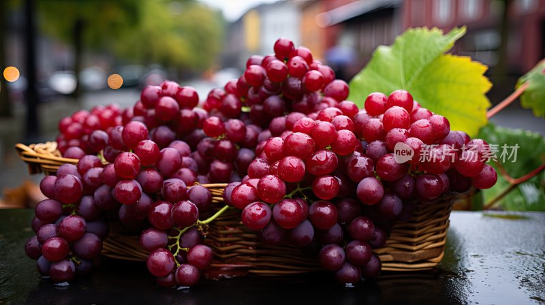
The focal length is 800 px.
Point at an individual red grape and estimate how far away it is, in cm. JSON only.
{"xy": [288, 213], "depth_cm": 51.0}
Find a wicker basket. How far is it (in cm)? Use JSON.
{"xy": [268, 258], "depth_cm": 56.0}
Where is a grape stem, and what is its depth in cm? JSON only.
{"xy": [187, 228], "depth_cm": 53.7}
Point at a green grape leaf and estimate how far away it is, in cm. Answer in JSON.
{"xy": [428, 76], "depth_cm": 67.2}
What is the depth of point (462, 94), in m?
0.657
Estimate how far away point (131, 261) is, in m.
0.596
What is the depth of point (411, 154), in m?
0.520
